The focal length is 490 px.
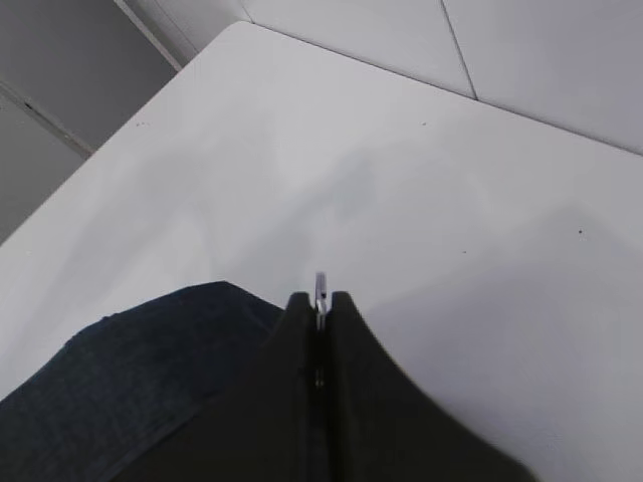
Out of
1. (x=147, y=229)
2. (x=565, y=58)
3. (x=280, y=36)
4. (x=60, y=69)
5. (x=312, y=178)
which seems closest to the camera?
(x=565, y=58)

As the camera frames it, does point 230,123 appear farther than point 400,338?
Yes

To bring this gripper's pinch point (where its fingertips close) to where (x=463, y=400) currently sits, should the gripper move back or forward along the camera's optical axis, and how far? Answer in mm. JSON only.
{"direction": "forward", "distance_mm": 156}

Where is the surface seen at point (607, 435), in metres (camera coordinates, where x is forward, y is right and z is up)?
(0.236, 0.135, -0.101)

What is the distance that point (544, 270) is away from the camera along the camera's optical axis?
29.8cm

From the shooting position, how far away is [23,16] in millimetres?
1058

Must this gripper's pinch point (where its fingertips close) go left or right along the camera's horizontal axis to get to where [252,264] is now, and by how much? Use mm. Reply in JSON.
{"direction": "left", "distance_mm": 60}

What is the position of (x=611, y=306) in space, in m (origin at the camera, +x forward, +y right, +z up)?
(0.269, 0.156, -0.046)

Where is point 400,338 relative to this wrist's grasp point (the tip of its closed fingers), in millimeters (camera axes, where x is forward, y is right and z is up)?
(196, 50, -49)

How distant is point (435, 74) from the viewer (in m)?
0.416

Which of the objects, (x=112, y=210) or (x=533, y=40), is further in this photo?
(x=112, y=210)

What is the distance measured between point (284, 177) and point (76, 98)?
0.943m

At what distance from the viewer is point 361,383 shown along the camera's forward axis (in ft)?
0.261

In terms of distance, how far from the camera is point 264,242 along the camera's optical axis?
1.417ft

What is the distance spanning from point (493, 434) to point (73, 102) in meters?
1.224

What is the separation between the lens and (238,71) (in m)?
0.642

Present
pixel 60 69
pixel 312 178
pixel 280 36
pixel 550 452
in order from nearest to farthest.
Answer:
pixel 550 452, pixel 312 178, pixel 280 36, pixel 60 69

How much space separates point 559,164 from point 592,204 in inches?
1.55

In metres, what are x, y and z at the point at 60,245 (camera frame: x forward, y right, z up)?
(0.613, -0.324, -0.028)

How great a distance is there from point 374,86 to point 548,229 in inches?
9.33

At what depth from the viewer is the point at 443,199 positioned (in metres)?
0.365

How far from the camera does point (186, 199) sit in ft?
1.747

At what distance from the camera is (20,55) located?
109.0 cm

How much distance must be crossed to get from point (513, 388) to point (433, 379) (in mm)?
45

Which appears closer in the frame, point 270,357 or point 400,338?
point 270,357

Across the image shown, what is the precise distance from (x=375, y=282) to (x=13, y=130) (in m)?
1.141

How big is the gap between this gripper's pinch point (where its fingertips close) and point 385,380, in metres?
0.042
